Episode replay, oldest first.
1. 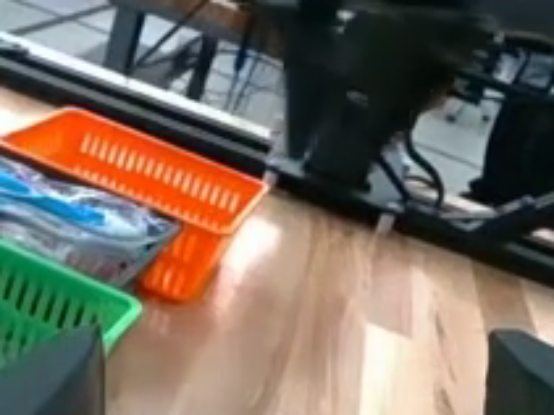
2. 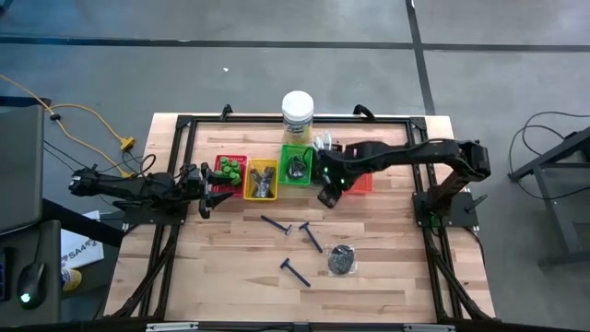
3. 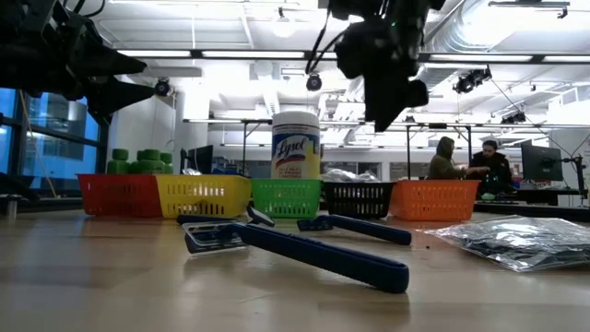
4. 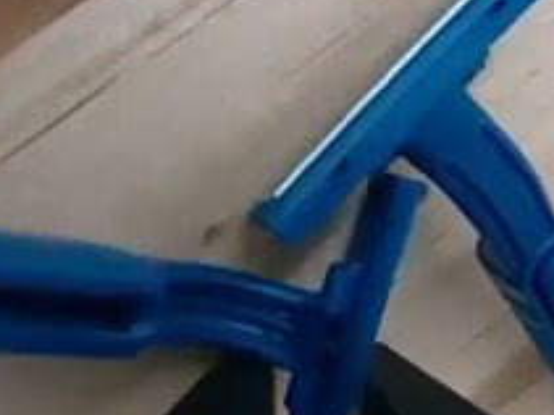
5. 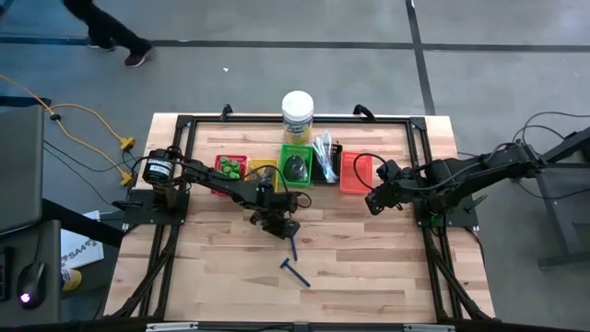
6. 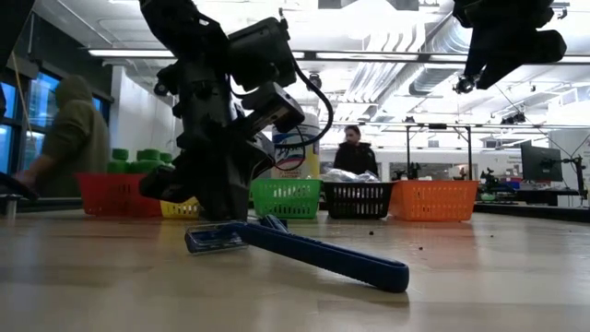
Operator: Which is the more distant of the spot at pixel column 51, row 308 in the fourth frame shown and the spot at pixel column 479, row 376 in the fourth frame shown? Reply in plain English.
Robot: In terms of distance to the camera, between the spot at pixel column 51, row 308 in the fourth frame shown and the spot at pixel column 479, row 376 in the fourth frame shown the larger belongs to the spot at pixel column 479, row 376 in the fourth frame shown.
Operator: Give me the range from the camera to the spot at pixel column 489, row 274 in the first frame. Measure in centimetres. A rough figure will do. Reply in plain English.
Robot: The spot at pixel column 489, row 274 in the first frame lies at roughly 78 cm from the camera.
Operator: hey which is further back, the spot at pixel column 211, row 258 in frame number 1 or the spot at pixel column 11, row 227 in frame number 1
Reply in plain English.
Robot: Ranking the spot at pixel column 211, row 258 in frame number 1 and the spot at pixel column 11, row 227 in frame number 1 by depth, the farther comes out as the spot at pixel column 211, row 258 in frame number 1.
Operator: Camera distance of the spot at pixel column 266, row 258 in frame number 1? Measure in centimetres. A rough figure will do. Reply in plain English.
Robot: In camera coordinates, the spot at pixel column 266, row 258 in frame number 1 has a depth of 63 cm.
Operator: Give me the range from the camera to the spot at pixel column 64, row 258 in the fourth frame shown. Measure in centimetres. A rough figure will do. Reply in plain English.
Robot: From where the picture was taken, the spot at pixel column 64, row 258 in the fourth frame shown is about 8 cm away.
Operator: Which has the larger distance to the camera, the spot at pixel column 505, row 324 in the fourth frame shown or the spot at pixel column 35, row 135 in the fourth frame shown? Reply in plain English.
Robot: Of the spot at pixel column 505, row 324 in the fourth frame shown and the spot at pixel column 35, row 135 in the fourth frame shown, the one sitting further away is the spot at pixel column 505, row 324 in the fourth frame shown.
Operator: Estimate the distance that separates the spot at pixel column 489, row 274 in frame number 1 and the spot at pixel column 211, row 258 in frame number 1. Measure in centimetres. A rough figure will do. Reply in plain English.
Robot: The Euclidean distance from the spot at pixel column 489, row 274 in frame number 1 to the spot at pixel column 211, row 258 in frame number 1 measures 36 cm.
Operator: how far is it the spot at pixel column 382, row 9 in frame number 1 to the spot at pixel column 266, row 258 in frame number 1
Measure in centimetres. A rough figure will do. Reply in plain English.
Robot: The real-world distance between the spot at pixel column 382, row 9 in frame number 1 and the spot at pixel column 266, row 258 in frame number 1 is approximately 27 cm.
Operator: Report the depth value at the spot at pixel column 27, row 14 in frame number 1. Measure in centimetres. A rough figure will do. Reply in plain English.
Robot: The distance between the lens and the spot at pixel column 27, row 14 in frame number 1 is 339 cm.
